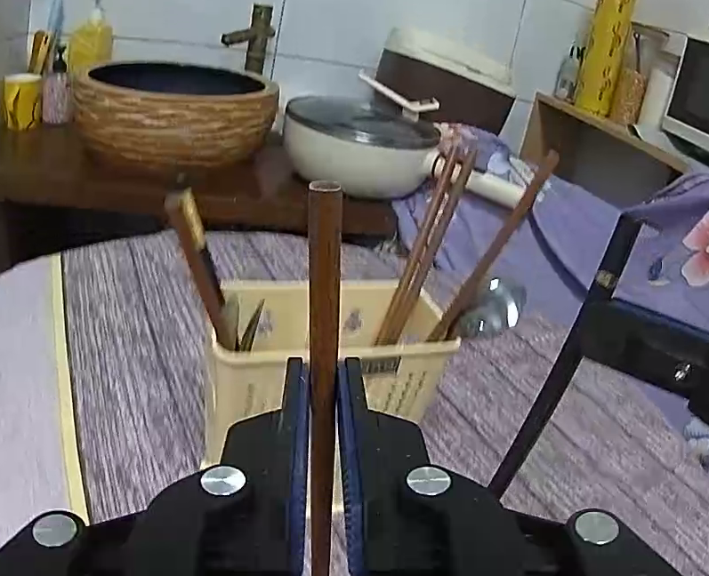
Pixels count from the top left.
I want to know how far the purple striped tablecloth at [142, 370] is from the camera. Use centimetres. about 45.5 cm
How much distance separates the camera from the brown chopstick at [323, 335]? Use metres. about 0.116 m
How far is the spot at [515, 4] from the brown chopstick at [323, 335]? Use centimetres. about 137.0 cm
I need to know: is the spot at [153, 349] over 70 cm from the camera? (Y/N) N
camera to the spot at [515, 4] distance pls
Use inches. about 47.5 in
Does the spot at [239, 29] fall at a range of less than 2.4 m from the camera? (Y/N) Y
